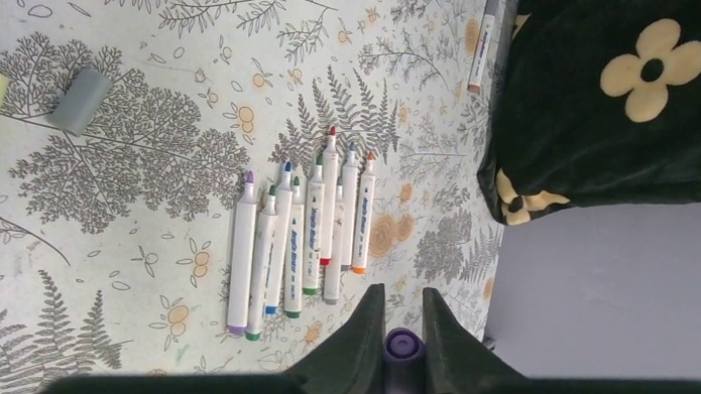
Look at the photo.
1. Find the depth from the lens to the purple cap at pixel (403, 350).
about 11.8 centimetres
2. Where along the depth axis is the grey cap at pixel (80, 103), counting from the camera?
about 19.2 centimetres
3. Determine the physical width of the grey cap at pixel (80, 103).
about 1.4 centimetres
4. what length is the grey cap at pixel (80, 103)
about 3.0 centimetres
